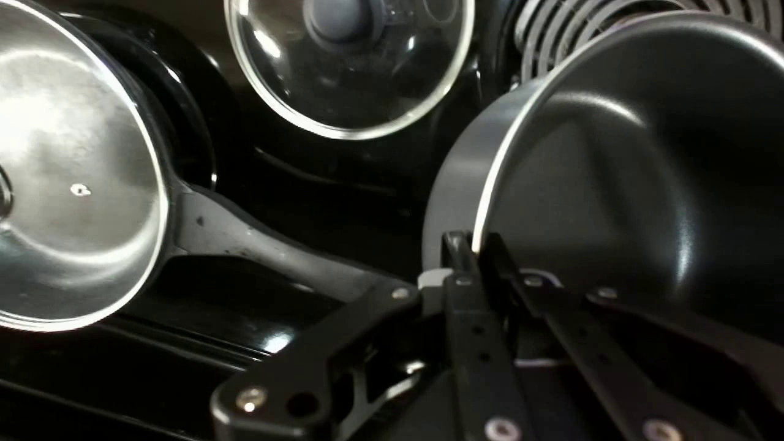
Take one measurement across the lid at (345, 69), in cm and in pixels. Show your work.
Physical size ≈ 17.7 cm
Edges: (242, 69), (460, 69)
Size in the image = 460 − 242 = 218 px
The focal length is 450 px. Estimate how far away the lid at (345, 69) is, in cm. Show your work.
Distance = focal length × physical size / size in the image = 450 × 17.7 / 218 = 36.5 cm
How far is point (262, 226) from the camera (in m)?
0.344
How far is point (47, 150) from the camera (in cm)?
40.0
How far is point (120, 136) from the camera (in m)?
0.395
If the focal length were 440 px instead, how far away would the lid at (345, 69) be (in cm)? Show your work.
Distance = focal length × physical size / size in the image = 440 × 17.7 / 218 = 35.7 cm
